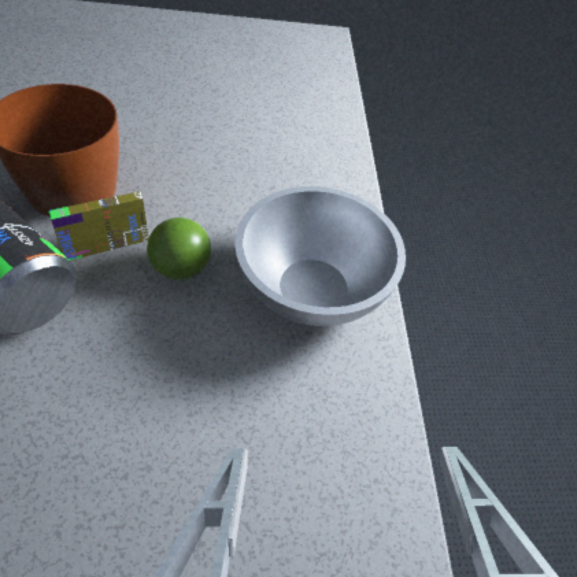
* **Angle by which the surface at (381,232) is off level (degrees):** 76 degrees
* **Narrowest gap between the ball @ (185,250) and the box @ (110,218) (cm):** 1.4cm
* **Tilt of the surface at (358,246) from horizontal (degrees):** 54 degrees
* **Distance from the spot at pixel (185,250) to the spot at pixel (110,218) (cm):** 5.7cm
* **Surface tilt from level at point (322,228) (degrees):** 55 degrees
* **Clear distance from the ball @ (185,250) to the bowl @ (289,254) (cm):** 2.0cm
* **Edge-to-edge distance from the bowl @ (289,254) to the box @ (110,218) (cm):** 6.5cm
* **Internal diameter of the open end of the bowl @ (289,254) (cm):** 9.6cm
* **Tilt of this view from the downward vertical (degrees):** 38 degrees
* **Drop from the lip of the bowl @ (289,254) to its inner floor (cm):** 4.2cm
